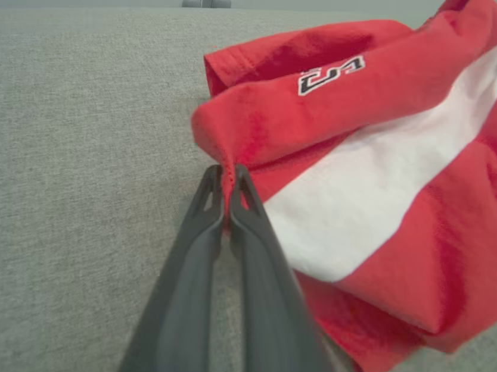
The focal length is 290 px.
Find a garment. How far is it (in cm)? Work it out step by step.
Position in the image: (390, 125)
Opposite edges: (352, 23), (449, 351)
Size in pixels = sqrt((449 - 352)**2 + (351 - 23)**2) = 342 px
Physical size ~ 14.6 cm
Distance = focal length * physical size / size in pixels = 290 * 14.6 / 342 = 12.4 cm
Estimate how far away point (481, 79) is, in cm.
14.4
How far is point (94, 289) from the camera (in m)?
0.118
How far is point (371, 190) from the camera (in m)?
0.111
